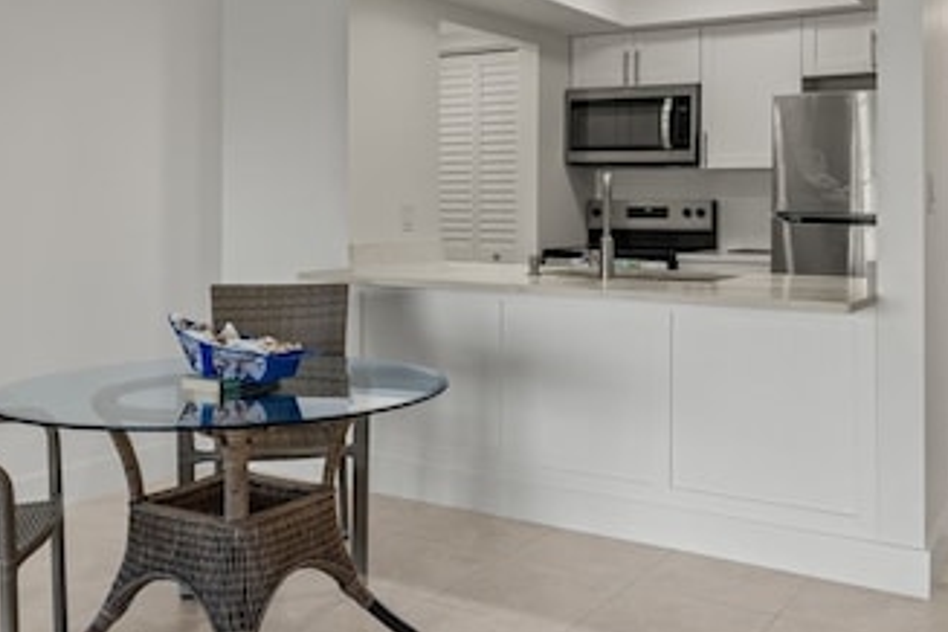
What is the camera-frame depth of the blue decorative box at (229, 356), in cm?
255.5
